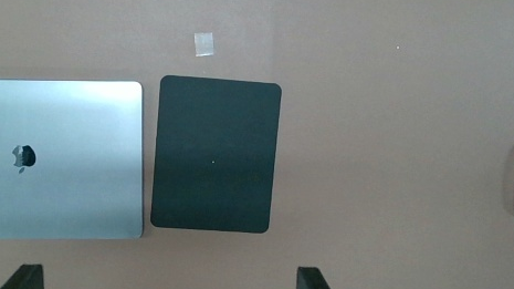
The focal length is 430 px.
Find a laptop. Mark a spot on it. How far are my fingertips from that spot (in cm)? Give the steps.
Where the fingertips would meet: pixel (171, 276), depth ≈ 16.4 cm
Laptop: pixel (16, 158), depth ≈ 55.7 cm
Ahead = object depth - fingertip depth = 55.7 - 16.4 = 39.3 cm
Right of the fingertips ≈ -22.7 cm
Down from the fingertips ≈ -0.4 cm
Straight-line distance = √(ahead² + right² + down²) = √(39.3² + (-22.7)² + (-0.4)²) = 45.4 cm
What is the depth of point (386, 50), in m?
0.579
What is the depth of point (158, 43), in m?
0.564
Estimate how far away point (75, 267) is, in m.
0.583
